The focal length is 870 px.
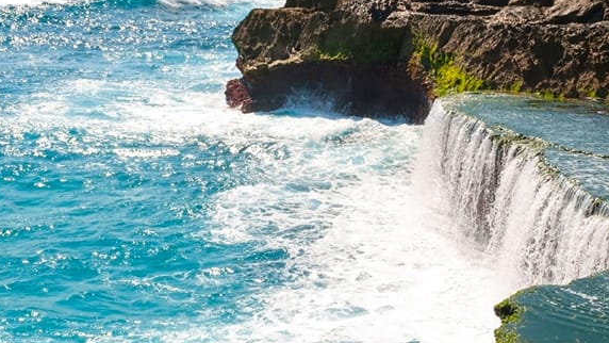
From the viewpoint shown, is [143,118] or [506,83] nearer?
[506,83]

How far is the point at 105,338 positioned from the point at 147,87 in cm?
2011

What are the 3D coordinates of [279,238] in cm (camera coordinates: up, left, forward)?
(-127, 48, 1657)

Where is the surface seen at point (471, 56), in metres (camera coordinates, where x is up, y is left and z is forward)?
(2.88, -4.20, 21.92)

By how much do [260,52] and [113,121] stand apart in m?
4.93

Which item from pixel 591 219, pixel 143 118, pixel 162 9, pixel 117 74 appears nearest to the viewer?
pixel 591 219

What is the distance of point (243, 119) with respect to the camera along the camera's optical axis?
26.0m

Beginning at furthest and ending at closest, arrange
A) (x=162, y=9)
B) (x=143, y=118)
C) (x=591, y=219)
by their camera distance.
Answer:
(x=162, y=9), (x=143, y=118), (x=591, y=219)

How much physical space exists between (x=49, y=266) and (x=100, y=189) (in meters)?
4.67

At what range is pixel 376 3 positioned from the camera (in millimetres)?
25498

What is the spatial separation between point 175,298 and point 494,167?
6.13 metres

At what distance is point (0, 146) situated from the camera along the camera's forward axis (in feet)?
77.6

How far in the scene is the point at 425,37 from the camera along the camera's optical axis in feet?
77.5

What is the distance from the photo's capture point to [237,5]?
205ft

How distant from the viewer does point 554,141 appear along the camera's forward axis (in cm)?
1551

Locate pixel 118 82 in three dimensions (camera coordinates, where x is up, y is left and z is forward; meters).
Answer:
(3.32, 6.96, 32.94)

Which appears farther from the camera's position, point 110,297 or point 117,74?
point 117,74

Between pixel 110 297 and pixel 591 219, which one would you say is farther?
pixel 110 297

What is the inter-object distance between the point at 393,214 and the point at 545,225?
5065 millimetres

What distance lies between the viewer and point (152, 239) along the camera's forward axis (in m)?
16.8

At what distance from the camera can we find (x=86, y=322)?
43.6 ft

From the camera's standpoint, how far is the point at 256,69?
87.0ft

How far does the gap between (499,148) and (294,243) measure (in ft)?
13.6
